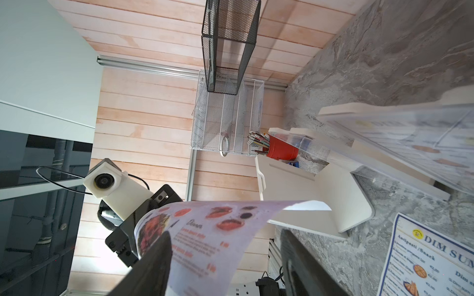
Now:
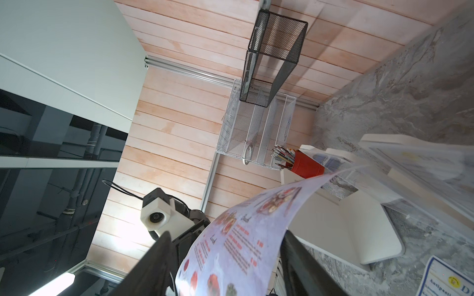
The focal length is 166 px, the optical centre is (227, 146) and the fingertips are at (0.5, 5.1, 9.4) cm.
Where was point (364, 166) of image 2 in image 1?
[325, 141]
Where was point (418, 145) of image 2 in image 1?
[369, 111]
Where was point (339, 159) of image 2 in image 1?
[302, 137]
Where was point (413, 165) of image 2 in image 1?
[369, 132]
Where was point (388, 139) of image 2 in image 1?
[342, 109]
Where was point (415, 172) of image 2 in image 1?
[372, 138]
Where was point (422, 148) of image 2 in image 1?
[373, 114]
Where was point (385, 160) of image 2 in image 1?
[344, 131]
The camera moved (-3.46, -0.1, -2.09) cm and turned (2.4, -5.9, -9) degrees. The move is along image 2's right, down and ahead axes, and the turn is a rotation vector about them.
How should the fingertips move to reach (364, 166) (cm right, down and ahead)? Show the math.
Same point in image 1: (325, 141)
Lens distortion: small
With the camera's turn undone = (325, 141) rotated by (-2.4, 5.9, 9) degrees = (349, 166)
Shift in x = 349 - 364 = -15 px
Pixels from centre = 349 - 227 = 122 px
Depth = (focal length * move right - pixels from centre * move ahead) / shift = (166 * (-3.46) - 122 * (-2.09)) / (-15) = (-574.36 - (-254.98)) / (-15) = -319.38 / (-15) = 21.3 cm
Right of the camera ≈ 17.7 cm
Down from the camera ≈ 2.4 cm
From the fingertips = (right, down, depth) - fingertips = (17.7, 2.4, 21.3) - (0.5, 5.1, 9.4) = (17.2, -2.7, 11.9) cm
Is that point where the fingertips would close? no
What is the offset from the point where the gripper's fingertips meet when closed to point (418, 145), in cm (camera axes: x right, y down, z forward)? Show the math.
Same point in image 1: (369, 111)
Lens distortion: small
With the camera's turn undone = (369, 111) rotated by (-2.4, 5.9, 9) degrees = (404, 141)
Shift in x = 404 - 418 = -14 px
Pixels from centre = 404 - 227 = 177 px
Depth = (focal length * move right - pixels from centre * move ahead) / shift = (166 * (-3.46) - 177 * (-2.09)) / (-14) = (-574.36 - (-369.93)) / (-14) = -204.43 / (-14) = 14.6 cm
Right of the camera = (x - centre x) * depth / focal length = (418 - 227) * 14.6 / 166 = 16.8 cm
Down from the camera = (y - centre y) * depth / focal length = (145 - 146) * 14.6 / 166 = -0.1 cm
From the fingertips = (right, down, depth) - fingertips = (16.8, -0.1, 14.6) - (0.5, 5.1, 9.4) = (16.3, -5.2, 5.2) cm
Is that point where the fingertips would close? no
